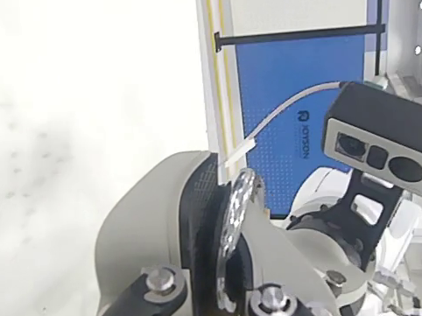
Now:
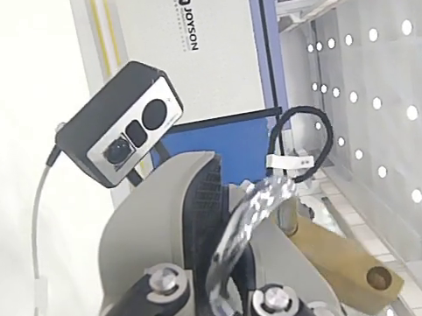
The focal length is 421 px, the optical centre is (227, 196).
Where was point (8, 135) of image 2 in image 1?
[116, 27]
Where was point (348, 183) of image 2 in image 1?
out of view
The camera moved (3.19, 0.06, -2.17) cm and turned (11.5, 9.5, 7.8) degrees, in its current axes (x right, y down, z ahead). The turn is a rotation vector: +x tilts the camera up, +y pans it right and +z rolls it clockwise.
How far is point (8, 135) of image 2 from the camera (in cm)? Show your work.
Same point in image 1: (116, 27)
Lens distortion: too large to triangulate
Depth by eye: about 39.4 cm
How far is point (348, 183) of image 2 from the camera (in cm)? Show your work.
Same point in image 1: out of view, so can't triangulate
Depth by eye: about 742.7 cm
